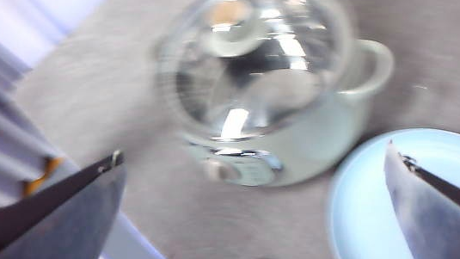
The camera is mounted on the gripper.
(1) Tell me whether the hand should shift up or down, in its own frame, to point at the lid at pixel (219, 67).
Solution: down
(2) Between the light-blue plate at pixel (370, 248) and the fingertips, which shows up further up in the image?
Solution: the fingertips
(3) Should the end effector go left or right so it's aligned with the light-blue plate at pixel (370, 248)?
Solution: right
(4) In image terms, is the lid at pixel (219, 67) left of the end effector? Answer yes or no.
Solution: yes
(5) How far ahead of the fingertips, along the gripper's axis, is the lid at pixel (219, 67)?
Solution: 383 mm
